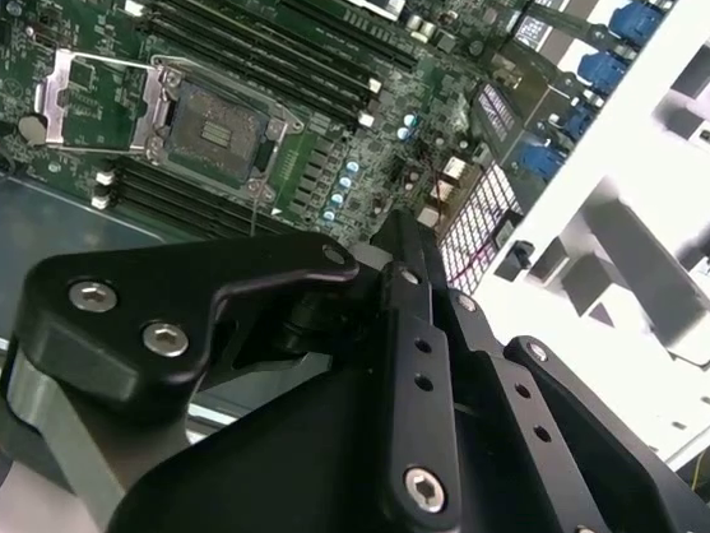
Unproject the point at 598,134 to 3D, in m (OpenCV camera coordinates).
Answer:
(0.088, -0.048, 0.178)

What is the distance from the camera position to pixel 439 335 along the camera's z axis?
0.323 feet

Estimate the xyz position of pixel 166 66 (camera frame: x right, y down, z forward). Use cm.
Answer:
(-11.9, -12.6, 31.9)

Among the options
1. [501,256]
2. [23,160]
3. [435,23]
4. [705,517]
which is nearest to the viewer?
[705,517]

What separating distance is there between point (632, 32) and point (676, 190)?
21.5 centimetres

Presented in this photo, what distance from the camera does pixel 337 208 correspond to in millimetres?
367

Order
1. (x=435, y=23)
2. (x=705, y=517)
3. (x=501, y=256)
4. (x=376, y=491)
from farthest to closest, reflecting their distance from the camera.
(x=435, y=23), (x=501, y=256), (x=705, y=517), (x=376, y=491)

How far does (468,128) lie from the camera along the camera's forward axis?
1.078 feet

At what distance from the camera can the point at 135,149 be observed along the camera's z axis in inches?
13.44

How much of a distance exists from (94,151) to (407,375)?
345mm

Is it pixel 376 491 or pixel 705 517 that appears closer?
pixel 376 491

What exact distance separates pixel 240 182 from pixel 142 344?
0.304 metres

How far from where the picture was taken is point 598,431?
0.095m

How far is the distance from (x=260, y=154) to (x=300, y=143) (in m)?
0.029

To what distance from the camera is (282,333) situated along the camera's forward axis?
4.20 inches

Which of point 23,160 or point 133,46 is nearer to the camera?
point 133,46

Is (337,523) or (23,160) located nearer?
(337,523)

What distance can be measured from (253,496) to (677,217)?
40.3 cm

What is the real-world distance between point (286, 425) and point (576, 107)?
193 millimetres

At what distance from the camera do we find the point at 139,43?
317 millimetres

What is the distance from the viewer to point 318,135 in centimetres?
34.0

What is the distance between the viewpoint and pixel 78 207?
0.371m

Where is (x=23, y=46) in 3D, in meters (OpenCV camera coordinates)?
(-0.209, -0.139, 0.323)
